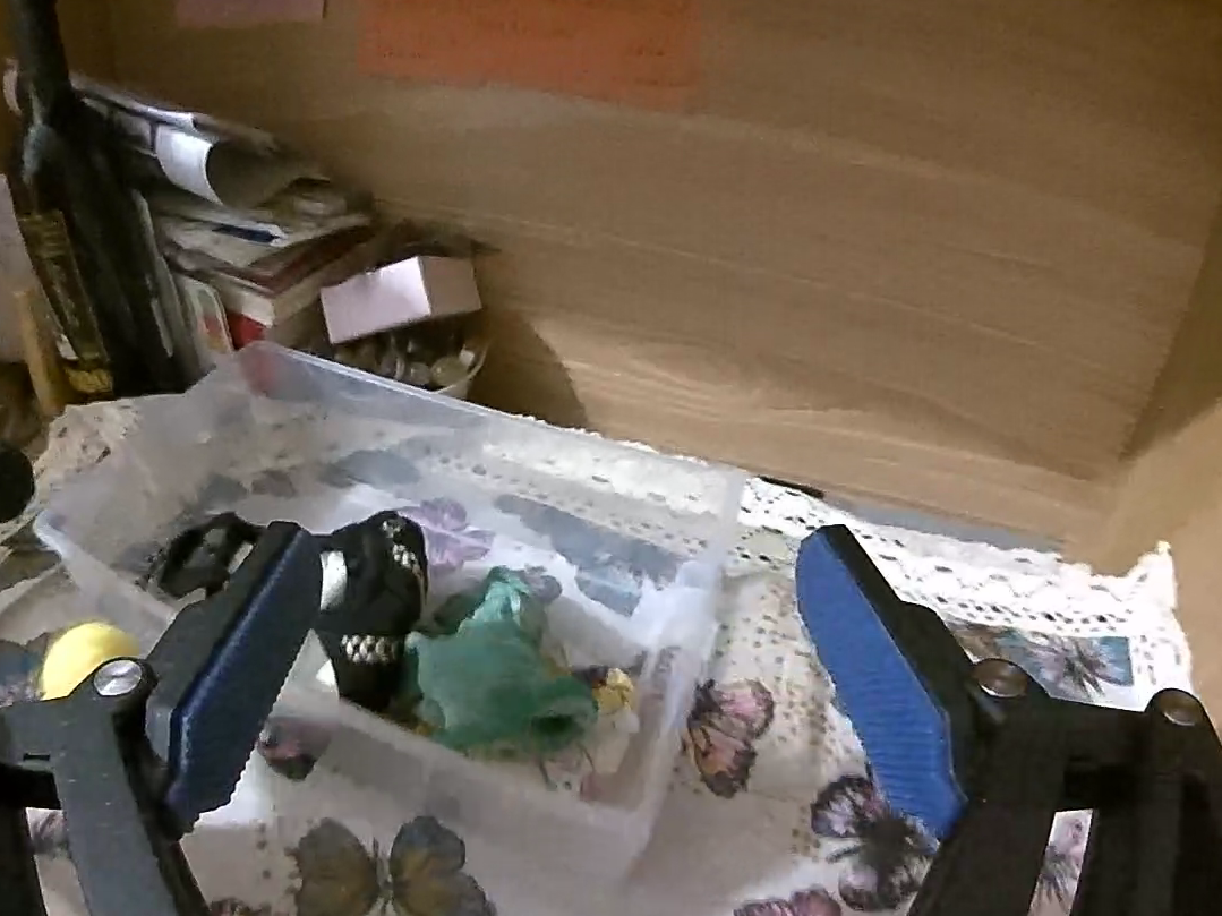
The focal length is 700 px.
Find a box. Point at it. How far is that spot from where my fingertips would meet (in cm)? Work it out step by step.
Where the fingertips would meet: at (563, 548), depth ~ 12.9 cm
Box: at (426, 287), depth ~ 38.1 cm
Ahead = object depth - fingertip depth = 38.1 - 12.9 = 25.2 cm
Right of the fingertips ~ -7.3 cm
Down from the fingertips ~ -7.4 cm
Total distance = sqrt(ahead**2 + right**2 + down**2) = sqrt(25.2**2 + (-7.3)**2 + (-7.4)**2) = 27.3 cm
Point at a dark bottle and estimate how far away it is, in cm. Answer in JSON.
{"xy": [86, 246], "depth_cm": 31.7}
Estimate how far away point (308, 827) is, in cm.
20.2
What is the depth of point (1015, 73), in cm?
27.6
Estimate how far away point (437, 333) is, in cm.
42.0
